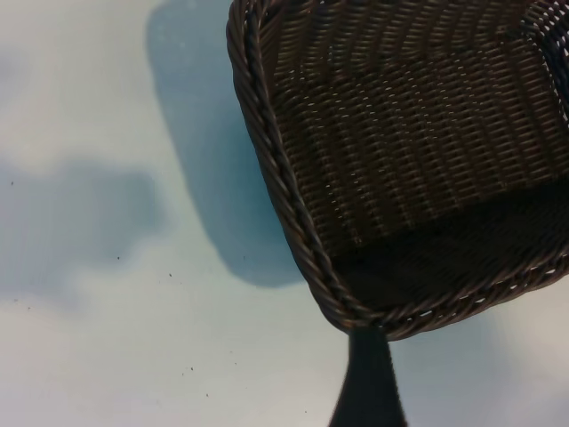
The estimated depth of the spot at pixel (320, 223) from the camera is 36.1 cm.
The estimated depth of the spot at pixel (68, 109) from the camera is 33.8 cm.
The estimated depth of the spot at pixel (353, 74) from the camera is 39.2 cm.
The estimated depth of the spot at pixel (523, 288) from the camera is 27.4 cm.
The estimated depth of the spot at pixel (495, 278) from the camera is 27.1 cm.
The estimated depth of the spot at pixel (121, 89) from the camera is 35.2 cm.
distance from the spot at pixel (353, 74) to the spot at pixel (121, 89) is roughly 18.8 cm
